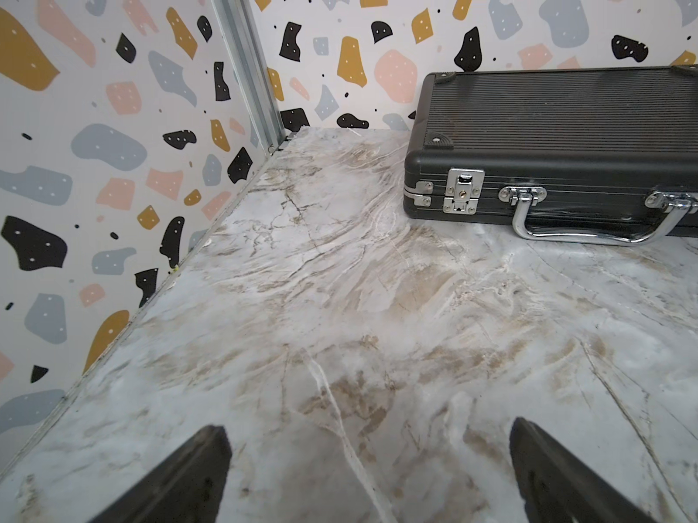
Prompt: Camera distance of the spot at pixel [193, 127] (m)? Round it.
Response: I'd estimate 0.36 metres.

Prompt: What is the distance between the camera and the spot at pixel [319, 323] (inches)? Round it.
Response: 9 inches.

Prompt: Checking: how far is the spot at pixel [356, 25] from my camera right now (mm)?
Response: The depth is 373 millimetres.

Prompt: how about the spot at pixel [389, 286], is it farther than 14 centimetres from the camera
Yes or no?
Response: Yes.

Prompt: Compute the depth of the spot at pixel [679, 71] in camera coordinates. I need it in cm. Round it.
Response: Close to 29 centimetres.

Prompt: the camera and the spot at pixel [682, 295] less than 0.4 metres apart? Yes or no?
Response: Yes.

